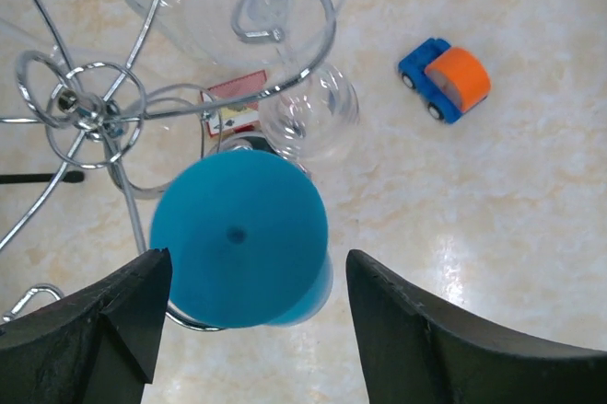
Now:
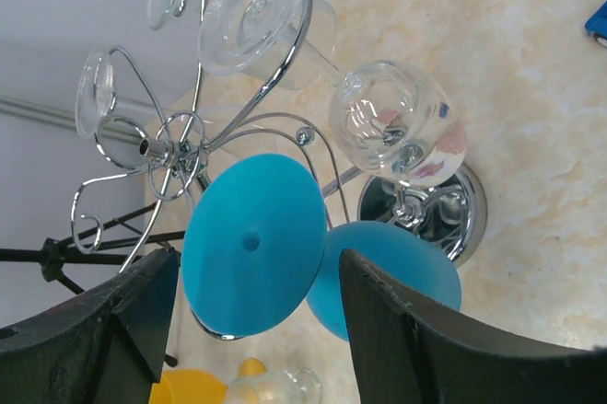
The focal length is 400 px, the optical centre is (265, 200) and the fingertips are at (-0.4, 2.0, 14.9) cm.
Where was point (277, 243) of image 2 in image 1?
[268, 237]
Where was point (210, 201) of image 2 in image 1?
[187, 189]
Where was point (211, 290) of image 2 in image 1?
[191, 281]
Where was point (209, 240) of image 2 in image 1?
[187, 230]
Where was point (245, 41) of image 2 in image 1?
[244, 27]
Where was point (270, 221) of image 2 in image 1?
[260, 216]
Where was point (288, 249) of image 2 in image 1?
[282, 245]
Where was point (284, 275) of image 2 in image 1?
[277, 270]
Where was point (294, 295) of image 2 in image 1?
[291, 291]
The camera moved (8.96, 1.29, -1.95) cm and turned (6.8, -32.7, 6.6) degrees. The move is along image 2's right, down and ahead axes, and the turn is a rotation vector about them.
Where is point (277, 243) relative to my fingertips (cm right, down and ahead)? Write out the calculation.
Match in image 1: (268, 237)
Lens distortion: small
Corrected for the turn = (268, 237) rotated by (-6.8, 32.7, -6.6) degrees = (538, 283)
Parallax in x = 538 - 277 = 261 px
Pixels from centre = 538 - 265 = 273 px
Depth = (focal length * move right - pixels from centre * move ahead) / parallax = (400 * 8.96 - 273 * (-1.95)) / 261 = (3584 - (-532.35)) / 261 = 4116.35 / 261 = 15.8 cm
Right of the camera = (x - centre x) * depth / focal length = (277 - 265) * 15.8 / 400 = 0.5 cm
Down from the camera = (y - centre y) * depth / focal length = (243 - 200) * 15.8 / 400 = 1.7 cm
Offset = (right, down, depth) - fingertips = (0.5, 1.7, 15.8) - (-0.4, 2.0, 14.9) = (0.9, -0.3, 0.9) cm
Between the fingers? maybe
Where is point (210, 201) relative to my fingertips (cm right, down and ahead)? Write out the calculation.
Match in image 1: (187, 189)
Lens distortion: small
Corrected for the turn = (187, 189) rotated by (-6.8, 32.7, -6.6) degrees = (426, 234)
Parallax in x = 426 - 210 = 216 px
Pixels from centre = 426 - 265 = 161 px
Depth = (focal length * move right - pixels from centre * move ahead) / parallax = (400 * 8.96 - 161 * (-1.95)) / 216 = (3584 - (-313.95)) / 216 = 3897.95 / 216 = 18.0 cm
Right of the camera = (x - centre x) * depth / focal length = (210 - 265) * 18.0 / 400 = -2.5 cm
Down from the camera = (y - centre y) * depth / focal length = (201 - 200) * 18.0 / 400 = 0.0 cm
Offset = (right, down, depth) - fingertips = (-2.5, 0.0, 18.0) - (-0.4, 2.0, 14.9) = (-2.1, -2.0, 3.1) cm
Between the fingers? no
